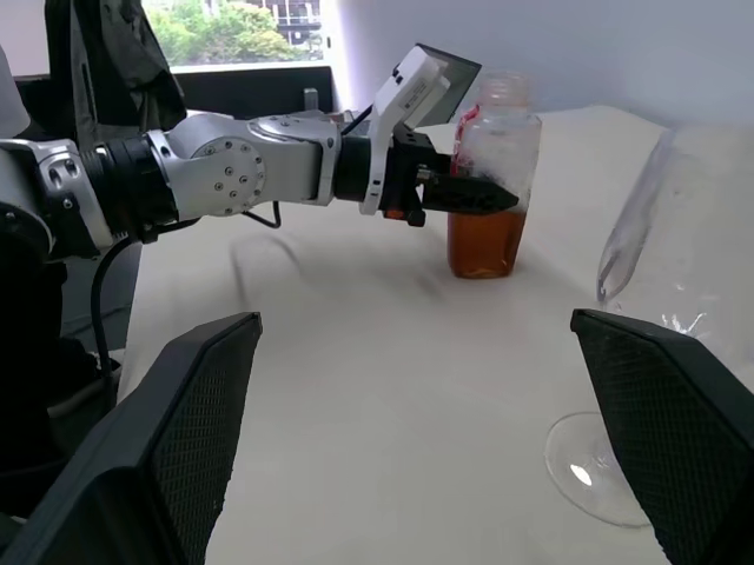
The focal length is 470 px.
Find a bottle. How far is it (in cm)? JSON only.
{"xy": [498, 132], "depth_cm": 32.9}
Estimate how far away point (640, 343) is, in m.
0.08
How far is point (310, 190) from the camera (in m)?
0.35
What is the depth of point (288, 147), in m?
0.32
